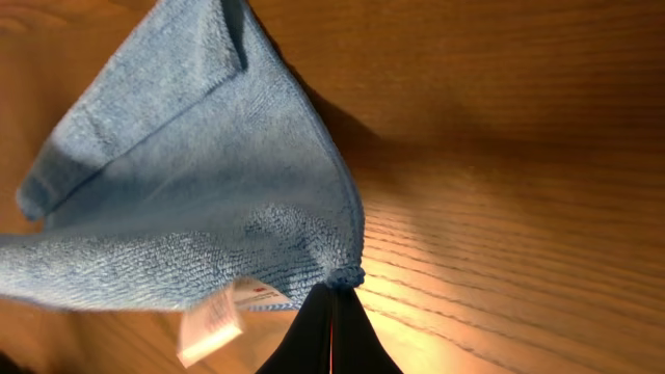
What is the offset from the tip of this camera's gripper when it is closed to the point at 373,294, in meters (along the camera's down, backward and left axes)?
(0.021, -0.078, -0.023)

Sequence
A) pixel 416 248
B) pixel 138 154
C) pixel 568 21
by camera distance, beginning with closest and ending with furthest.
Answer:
1. pixel 568 21
2. pixel 416 248
3. pixel 138 154

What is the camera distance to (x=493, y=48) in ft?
0.450

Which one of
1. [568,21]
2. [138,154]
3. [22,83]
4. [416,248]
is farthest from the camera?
[22,83]

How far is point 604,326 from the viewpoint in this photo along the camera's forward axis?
5.03 inches

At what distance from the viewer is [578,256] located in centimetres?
13.0

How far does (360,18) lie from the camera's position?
163mm

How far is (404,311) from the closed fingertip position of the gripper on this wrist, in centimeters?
8.4

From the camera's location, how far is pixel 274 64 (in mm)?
181

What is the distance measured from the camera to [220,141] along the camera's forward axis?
0.201 m

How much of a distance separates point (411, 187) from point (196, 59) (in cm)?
14.4

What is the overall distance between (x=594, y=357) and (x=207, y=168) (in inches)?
8.25

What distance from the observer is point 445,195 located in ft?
0.497

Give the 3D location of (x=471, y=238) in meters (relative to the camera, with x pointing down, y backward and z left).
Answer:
(0.023, -0.148, -0.062)

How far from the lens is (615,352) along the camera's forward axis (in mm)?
127

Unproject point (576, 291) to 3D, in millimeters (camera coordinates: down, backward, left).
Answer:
(42, -131, -97)

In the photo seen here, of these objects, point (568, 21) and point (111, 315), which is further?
point (111, 315)

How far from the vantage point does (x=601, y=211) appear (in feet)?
0.410

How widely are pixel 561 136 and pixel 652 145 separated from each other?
2.7 centimetres

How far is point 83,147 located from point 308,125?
7.63 inches

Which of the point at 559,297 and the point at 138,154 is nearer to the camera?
the point at 559,297

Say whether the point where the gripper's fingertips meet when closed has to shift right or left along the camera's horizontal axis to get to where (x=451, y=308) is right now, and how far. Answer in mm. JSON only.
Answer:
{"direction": "right", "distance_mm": 56}

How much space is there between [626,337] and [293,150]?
159 mm

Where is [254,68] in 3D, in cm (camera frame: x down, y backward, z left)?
(-6.5, -18.5, 4.2)

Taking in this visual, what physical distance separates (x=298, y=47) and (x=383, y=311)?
0.476 ft

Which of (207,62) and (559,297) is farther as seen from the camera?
(207,62)

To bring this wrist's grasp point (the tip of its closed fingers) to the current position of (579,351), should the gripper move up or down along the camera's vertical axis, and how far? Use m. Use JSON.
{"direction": "down", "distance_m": 0.031}
